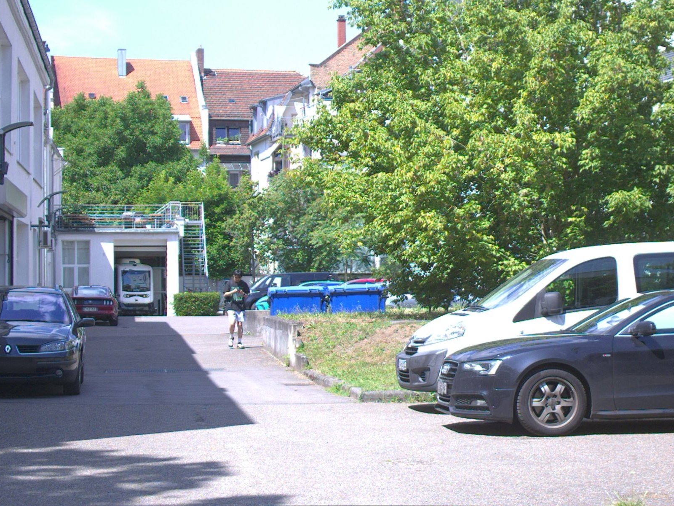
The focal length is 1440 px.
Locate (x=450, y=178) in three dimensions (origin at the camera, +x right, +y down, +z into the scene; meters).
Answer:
(1.82, -1.19, 23.07)

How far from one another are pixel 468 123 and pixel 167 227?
2117 inches

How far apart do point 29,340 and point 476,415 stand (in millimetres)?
7100

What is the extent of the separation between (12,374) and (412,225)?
846cm

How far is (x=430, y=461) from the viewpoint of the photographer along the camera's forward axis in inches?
466

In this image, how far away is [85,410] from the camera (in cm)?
1702

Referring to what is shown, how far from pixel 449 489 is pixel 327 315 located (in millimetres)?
19813

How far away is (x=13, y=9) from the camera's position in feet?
108

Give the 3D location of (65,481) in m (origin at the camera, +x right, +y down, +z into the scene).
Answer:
(-1.99, 1.66, 10.62)

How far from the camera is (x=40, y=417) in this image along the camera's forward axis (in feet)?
52.2

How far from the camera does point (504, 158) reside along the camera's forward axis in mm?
23522

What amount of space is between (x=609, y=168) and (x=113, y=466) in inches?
546

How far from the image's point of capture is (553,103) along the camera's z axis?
24.1 metres

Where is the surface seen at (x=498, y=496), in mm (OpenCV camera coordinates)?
(1074, 1605, 9572)

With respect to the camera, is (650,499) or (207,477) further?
(207,477)

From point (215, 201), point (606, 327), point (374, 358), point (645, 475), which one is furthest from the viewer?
point (215, 201)

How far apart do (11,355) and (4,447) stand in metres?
5.43

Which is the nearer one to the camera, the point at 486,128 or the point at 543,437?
the point at 543,437

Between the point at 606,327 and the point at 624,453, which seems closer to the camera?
the point at 624,453

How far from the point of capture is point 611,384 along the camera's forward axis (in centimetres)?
1324

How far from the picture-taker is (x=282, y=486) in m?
10.2

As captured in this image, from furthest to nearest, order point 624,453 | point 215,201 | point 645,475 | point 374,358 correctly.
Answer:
point 215,201, point 374,358, point 624,453, point 645,475

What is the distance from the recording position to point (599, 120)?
76.4 feet
